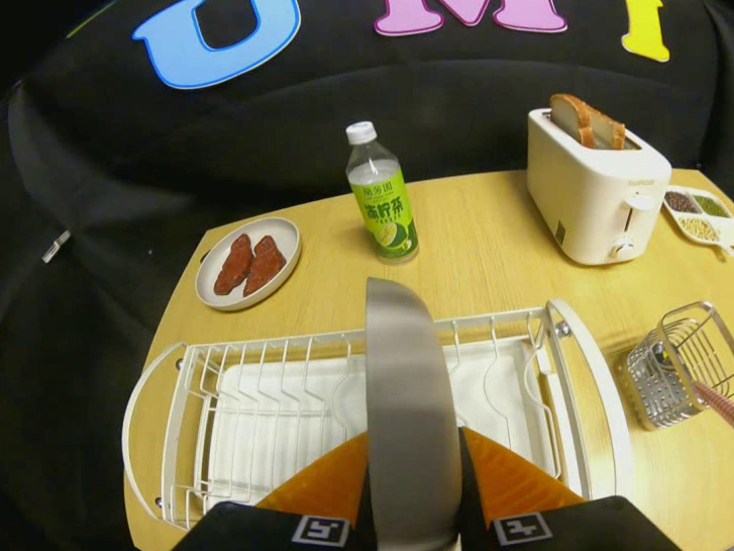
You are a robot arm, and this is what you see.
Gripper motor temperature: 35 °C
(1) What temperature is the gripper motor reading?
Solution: 35 °C
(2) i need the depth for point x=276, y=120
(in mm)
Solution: The distance between the lens and point x=276, y=120 is 518 mm.
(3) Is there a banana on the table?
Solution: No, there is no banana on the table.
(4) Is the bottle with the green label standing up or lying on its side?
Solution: Standing upright
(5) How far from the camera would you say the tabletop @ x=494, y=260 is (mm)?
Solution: The depth of the tabletop @ x=494, y=260 is 401 mm.
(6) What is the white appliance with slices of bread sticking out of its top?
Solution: A toaster
